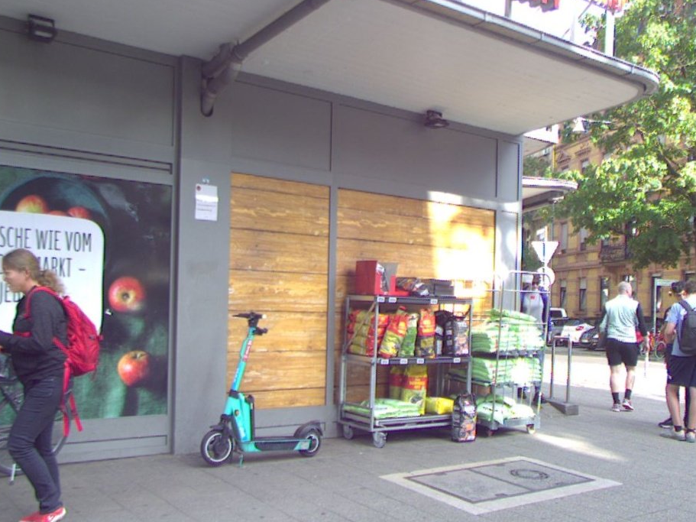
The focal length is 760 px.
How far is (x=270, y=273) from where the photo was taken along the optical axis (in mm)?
7223

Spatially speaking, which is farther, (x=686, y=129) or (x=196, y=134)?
(x=686, y=129)

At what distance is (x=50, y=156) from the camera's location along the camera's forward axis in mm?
6047

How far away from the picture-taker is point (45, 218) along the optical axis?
6.01 m

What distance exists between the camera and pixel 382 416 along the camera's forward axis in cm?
729

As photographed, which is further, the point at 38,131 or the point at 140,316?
the point at 140,316

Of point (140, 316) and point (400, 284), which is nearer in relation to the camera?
point (140, 316)

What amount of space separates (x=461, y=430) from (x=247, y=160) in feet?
11.0

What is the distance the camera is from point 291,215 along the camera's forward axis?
291 inches

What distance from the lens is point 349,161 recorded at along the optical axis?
784 cm

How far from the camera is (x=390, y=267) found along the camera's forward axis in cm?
763

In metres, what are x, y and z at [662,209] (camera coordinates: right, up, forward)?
(12.00, 1.85, 29.68)

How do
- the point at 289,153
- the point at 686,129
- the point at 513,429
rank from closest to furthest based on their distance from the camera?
1. the point at 289,153
2. the point at 513,429
3. the point at 686,129

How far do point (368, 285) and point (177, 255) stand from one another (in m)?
1.96

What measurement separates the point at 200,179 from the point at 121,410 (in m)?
2.04

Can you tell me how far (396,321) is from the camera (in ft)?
24.1

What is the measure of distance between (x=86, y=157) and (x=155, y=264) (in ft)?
3.30

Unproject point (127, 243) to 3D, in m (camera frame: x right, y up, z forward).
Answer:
(-1.86, 0.14, 6.36)

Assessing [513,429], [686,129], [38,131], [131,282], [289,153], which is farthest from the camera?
[686,129]

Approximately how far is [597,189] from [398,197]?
2432cm

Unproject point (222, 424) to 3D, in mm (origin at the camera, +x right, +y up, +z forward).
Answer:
(-1010, -1271, 6023)

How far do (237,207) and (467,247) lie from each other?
120 inches

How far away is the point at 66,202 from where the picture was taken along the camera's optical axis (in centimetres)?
608
